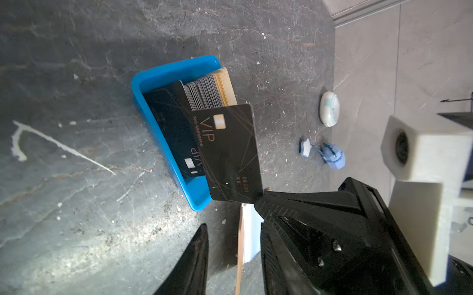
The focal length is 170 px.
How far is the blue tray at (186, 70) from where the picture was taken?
Approximately 0.159 metres.
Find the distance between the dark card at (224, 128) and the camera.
Approximately 0.130 metres.
